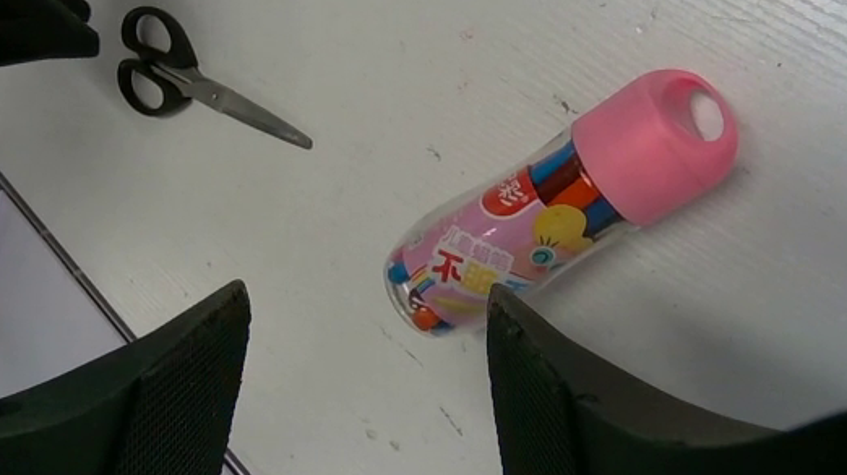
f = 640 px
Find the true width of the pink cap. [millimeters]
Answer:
46 mm
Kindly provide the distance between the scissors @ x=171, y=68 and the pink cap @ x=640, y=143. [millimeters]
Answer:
281 mm
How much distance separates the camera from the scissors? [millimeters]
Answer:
372 mm
